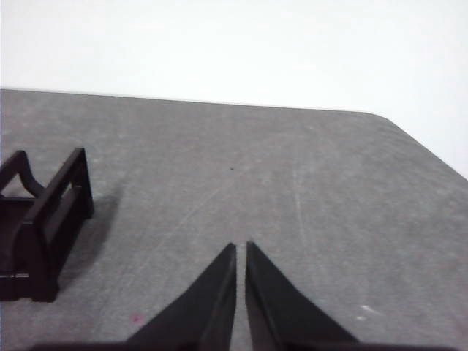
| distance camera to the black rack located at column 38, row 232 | 23.6 cm |
